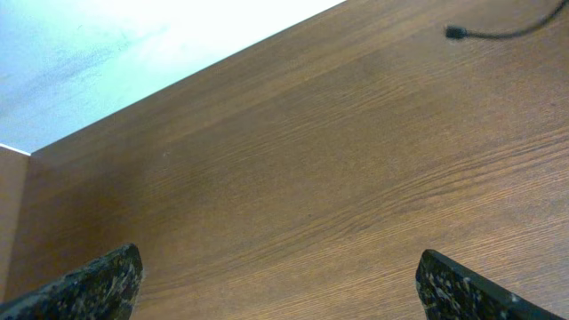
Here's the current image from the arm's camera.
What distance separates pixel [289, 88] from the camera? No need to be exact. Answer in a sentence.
Along the camera's viewing axis, pixel [289, 88] is 53 centimetres out.
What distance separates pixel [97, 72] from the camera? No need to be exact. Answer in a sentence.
Along the camera's viewing axis, pixel [97, 72] is 56 centimetres out.
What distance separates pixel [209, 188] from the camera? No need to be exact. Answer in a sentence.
Along the camera's viewing axis, pixel [209, 188] is 50 centimetres out.
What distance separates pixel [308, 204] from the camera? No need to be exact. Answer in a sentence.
Along the camera's viewing axis, pixel [308, 204] is 43 centimetres out.
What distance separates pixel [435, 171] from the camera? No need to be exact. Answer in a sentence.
Along the camera's viewing axis, pixel [435, 171] is 39 centimetres out.
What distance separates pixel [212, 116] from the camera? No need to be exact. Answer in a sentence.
Along the camera's viewing axis, pixel [212, 116] is 56 centimetres out.
